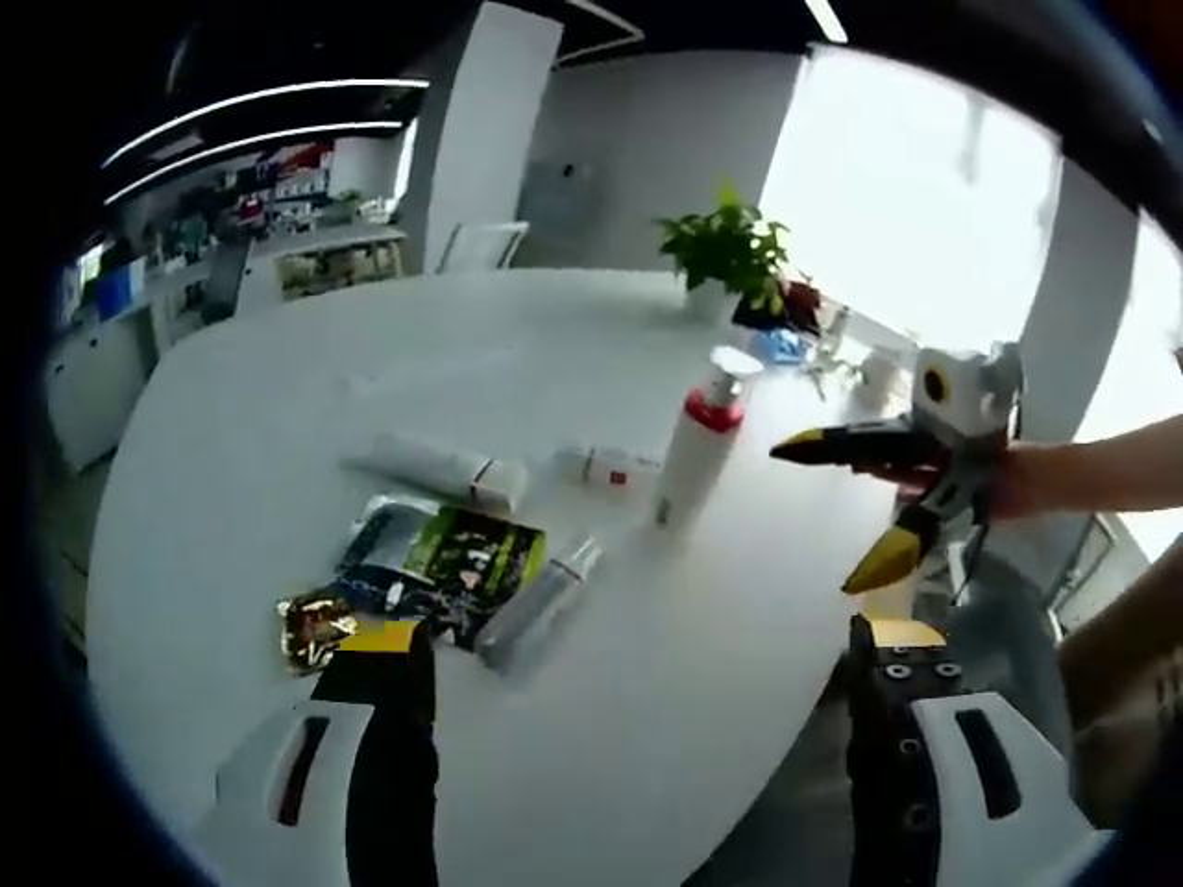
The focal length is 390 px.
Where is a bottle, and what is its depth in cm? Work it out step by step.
Position in the image: (712, 411)
Edges: (676, 429), (729, 449)
Span in pixels = sqrt((729 - 676)^2 + (449 - 429)^2) = 57 px
Physical span: about 4.2 cm
Depth = focal length * physical span / span in pixels = 390 * 4.2 / 57 = 28.7 cm
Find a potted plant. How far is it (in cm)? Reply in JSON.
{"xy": [729, 254], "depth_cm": 87.0}
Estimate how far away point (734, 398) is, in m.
0.267
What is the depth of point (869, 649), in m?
0.077
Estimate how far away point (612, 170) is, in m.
2.313
